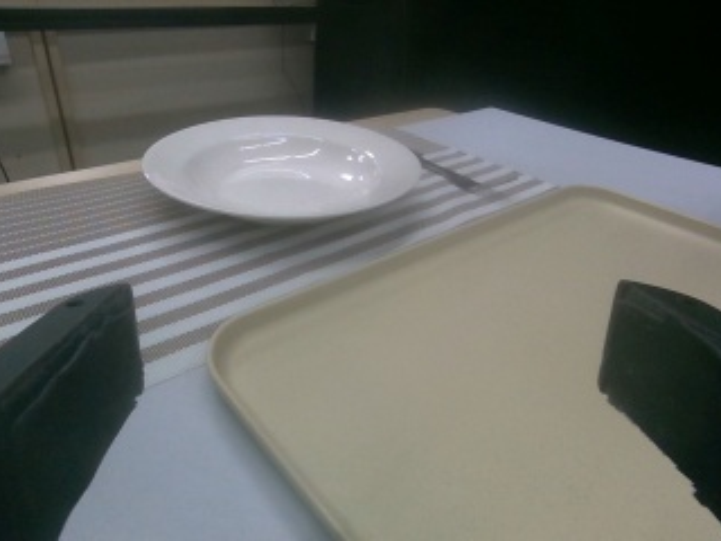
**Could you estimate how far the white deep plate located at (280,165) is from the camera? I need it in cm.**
43.3cm from the camera.

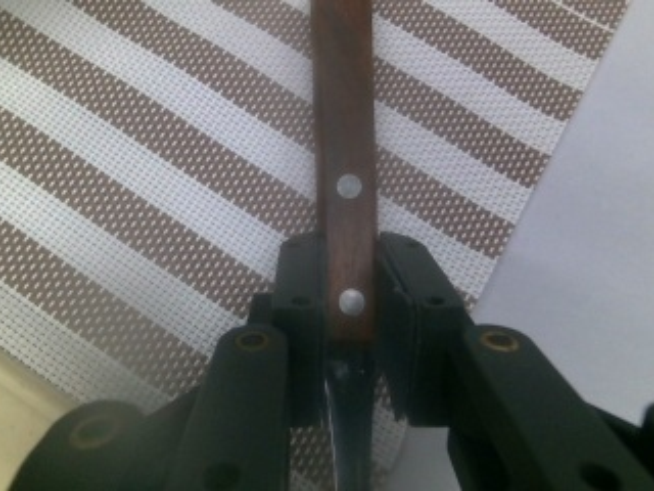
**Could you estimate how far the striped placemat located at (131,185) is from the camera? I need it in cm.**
10.7cm from the camera.

